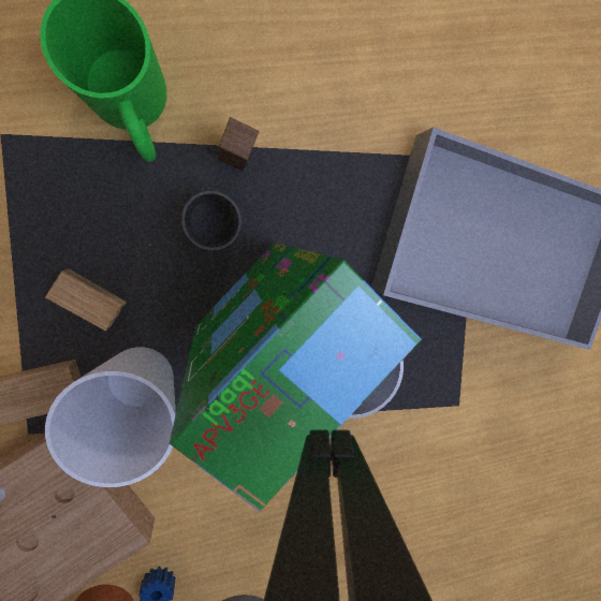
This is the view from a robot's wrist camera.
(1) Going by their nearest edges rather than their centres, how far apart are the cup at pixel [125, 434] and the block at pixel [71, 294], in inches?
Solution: 0.9 inches
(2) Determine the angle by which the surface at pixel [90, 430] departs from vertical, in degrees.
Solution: 7°
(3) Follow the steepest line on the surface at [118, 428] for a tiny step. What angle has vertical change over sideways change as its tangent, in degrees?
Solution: 83°
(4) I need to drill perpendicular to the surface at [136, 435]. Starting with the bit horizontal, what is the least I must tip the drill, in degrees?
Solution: 7°
